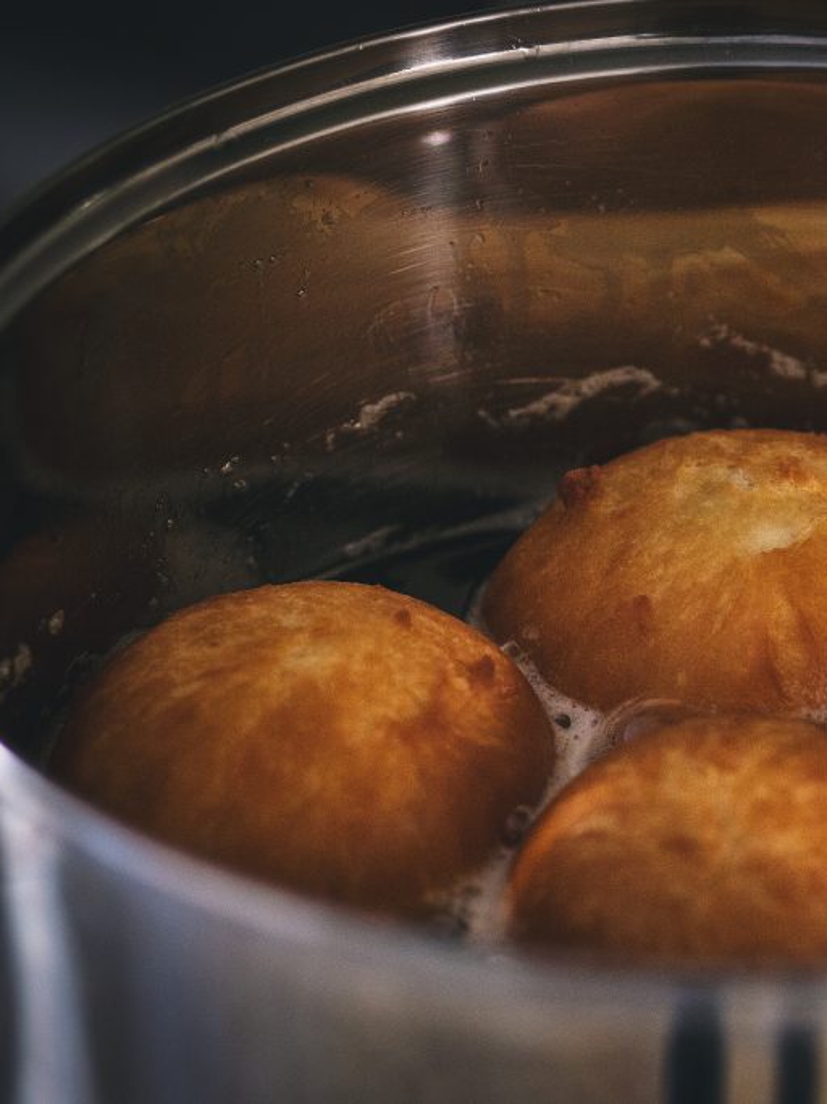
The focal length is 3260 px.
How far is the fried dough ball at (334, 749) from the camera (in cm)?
49.0
